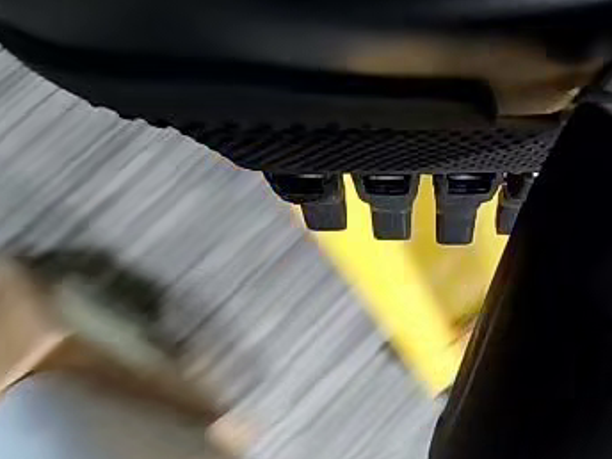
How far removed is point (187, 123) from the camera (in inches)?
2.92

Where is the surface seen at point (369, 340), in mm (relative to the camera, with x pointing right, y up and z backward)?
(148, -264, -1261)

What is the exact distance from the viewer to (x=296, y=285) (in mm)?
1031

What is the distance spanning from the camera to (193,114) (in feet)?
0.229

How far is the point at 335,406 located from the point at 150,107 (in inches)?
53.05

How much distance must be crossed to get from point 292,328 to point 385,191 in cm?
96.1

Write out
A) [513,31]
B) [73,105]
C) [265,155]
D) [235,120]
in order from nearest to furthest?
[513,31], [235,120], [265,155], [73,105]

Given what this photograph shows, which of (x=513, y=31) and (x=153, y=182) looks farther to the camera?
(x=153, y=182)

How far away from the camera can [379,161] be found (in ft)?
0.336

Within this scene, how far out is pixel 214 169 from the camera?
2.743 feet

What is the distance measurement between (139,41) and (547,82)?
0.134 ft

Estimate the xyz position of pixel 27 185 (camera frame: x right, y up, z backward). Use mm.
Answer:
(-318, 47, -733)

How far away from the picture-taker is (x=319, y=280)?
3.463ft

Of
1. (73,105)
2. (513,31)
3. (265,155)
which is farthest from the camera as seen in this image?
(73,105)

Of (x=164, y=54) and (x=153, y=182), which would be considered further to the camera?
(x=153, y=182)

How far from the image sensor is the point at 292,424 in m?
1.265

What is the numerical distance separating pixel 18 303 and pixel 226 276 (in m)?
0.312

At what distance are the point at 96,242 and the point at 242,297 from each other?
0.256m

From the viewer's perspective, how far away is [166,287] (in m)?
0.898

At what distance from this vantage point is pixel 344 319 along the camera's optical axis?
3.804ft

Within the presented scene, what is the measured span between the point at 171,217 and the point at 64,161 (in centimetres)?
15.3

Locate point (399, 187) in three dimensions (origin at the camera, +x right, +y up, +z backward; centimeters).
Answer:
(2.6, 1.2, -14.9)
